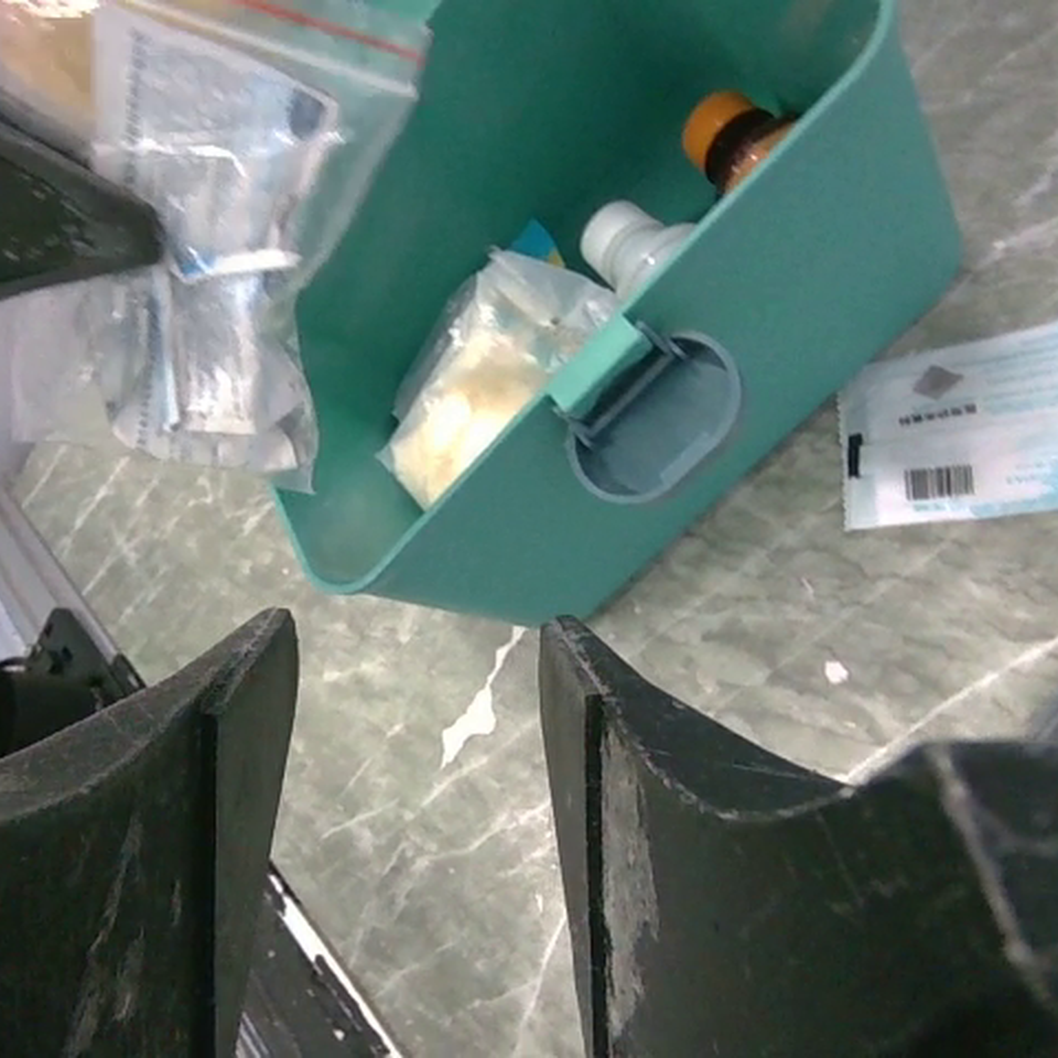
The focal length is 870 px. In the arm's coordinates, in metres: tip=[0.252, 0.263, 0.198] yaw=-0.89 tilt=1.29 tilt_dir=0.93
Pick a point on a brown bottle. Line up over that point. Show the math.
Brown bottle: pixel (730, 133)
Spot straight below the gripper: (800, 709)
Offset right in the picture ~ 0.013 m (measured parallel to the ground, though from here the point appears left of the landing spot)
Offset up in the picture ~ 0.198 m
Picture right, in the arm's axes = (cos(yaw), sin(yaw)) = (cos(-0.89), sin(-0.89)) = (0.629, -0.777)
Picture up, in the arm's axes = (-sin(yaw), cos(yaw)) = (0.777, 0.629)
Move = offset right * picture right + offset up * picture up = 0.013 * (0.629, -0.777) + 0.198 * (0.777, 0.629) = (0.162, 0.114) m
New position = tip + move = (0.252, 0.263) + (0.162, 0.114) = (0.414, 0.377) m
Length of the move = sqrt(0.162**2 + 0.114**2) = 0.198 m
Lined up before the move (within 0.02 m)? 0.198 >= 0.02, so no
